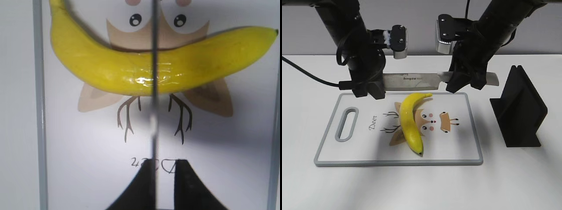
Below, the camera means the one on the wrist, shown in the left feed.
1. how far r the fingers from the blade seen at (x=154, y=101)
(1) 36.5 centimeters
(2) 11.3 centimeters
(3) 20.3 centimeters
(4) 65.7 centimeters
2
